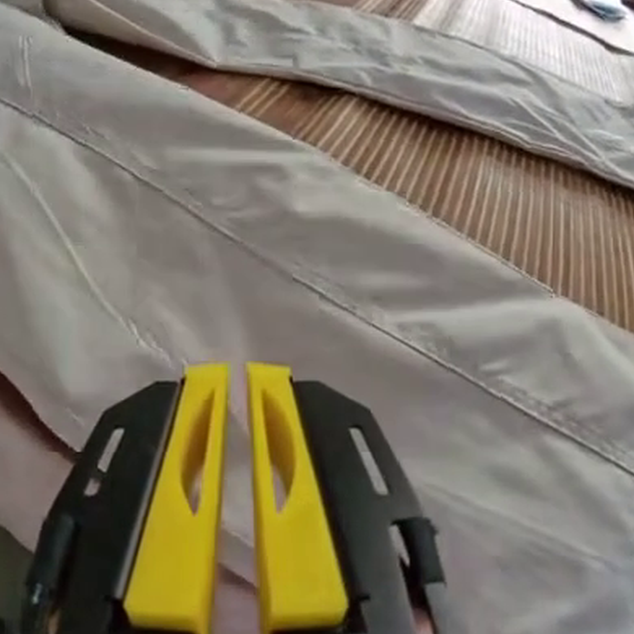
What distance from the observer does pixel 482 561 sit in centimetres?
21.3

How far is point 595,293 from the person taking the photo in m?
0.342

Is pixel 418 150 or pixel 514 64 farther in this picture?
pixel 514 64

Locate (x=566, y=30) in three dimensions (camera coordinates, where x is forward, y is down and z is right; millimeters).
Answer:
(752, -562, 525)

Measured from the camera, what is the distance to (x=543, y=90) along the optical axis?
0.541m

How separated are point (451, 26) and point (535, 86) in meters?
0.177

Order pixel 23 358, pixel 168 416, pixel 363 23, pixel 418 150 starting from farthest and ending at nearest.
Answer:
pixel 363 23
pixel 418 150
pixel 23 358
pixel 168 416

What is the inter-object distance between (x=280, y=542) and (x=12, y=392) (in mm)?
232

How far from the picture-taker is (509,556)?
21.6 cm

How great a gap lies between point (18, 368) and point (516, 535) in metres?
0.286

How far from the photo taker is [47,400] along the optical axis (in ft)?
0.684

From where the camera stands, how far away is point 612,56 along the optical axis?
727 mm

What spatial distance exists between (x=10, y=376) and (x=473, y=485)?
0.261 metres

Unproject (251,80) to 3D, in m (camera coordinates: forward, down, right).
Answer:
(0.430, -0.244, -0.061)

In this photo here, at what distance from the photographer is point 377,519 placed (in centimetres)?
7.4

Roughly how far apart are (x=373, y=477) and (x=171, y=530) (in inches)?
1.55

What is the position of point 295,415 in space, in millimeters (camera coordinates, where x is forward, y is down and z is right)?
(96, 21, -4)

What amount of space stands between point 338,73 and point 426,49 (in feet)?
0.579

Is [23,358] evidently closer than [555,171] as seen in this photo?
Yes

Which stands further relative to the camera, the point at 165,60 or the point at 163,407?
the point at 165,60

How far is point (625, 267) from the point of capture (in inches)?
14.47

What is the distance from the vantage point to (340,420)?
96mm

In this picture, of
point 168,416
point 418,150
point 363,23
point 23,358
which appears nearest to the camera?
point 168,416
